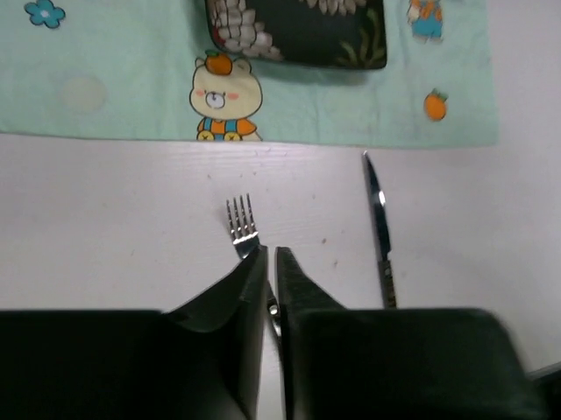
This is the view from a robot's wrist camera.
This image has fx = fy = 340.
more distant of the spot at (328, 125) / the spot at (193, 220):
The spot at (328, 125).
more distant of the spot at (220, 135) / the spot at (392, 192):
The spot at (392, 192).
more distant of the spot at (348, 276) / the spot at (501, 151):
The spot at (501, 151).
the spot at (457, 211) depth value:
42.3 cm.
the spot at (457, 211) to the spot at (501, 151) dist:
11.9 cm.
